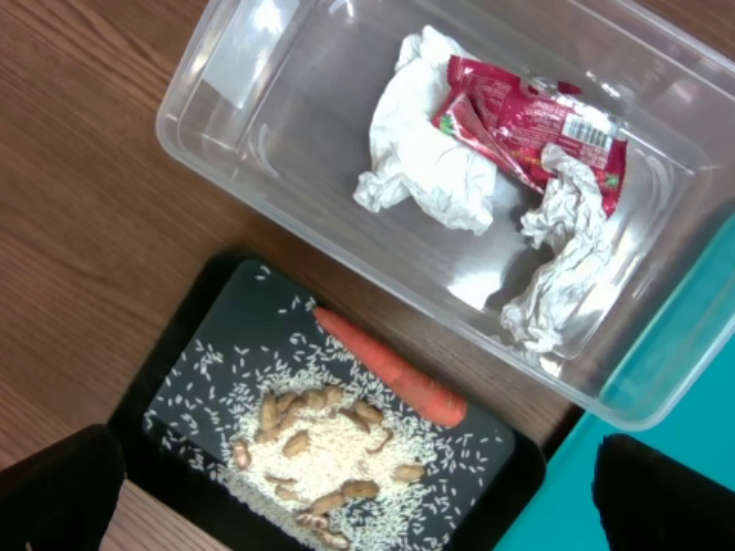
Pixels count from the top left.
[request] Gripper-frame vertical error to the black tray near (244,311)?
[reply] down 0.115 metres
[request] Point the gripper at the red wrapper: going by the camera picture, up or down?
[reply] up
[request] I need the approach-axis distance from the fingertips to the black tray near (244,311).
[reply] 0.253 metres
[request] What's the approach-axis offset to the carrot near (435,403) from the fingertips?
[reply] 0.200 metres
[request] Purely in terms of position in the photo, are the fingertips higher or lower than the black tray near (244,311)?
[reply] lower
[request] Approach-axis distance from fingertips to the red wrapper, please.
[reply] 0.251 metres
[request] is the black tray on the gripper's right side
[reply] no
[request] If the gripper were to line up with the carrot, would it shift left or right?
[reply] right
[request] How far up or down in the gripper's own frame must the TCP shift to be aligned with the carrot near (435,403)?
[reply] down 0.157 metres
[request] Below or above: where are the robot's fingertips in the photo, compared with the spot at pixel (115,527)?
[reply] above
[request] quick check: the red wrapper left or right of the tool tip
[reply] right
